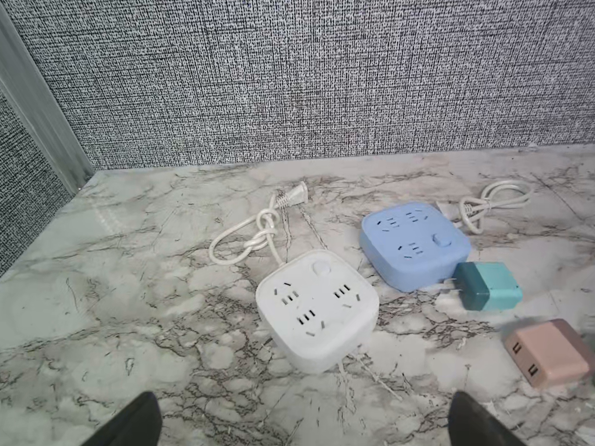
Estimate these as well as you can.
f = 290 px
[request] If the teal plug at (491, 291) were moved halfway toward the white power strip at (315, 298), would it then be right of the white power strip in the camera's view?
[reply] yes
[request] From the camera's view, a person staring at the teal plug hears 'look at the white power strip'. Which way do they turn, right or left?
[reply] left
